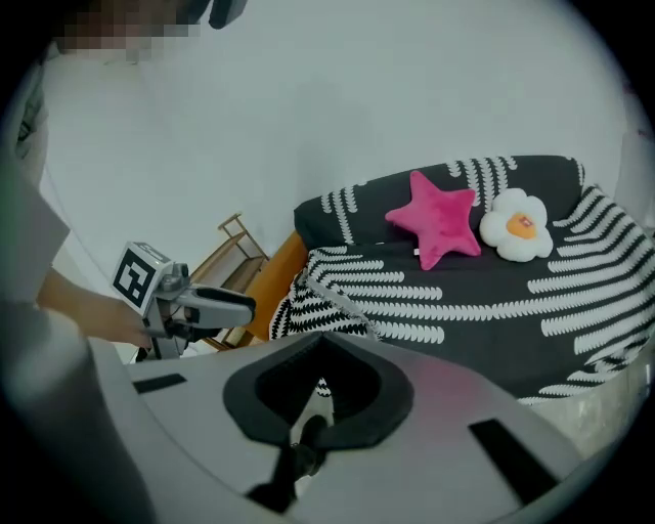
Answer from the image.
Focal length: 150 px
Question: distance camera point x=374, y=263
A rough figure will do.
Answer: 0.64 m

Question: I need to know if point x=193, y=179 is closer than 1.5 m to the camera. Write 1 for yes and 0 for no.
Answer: 1

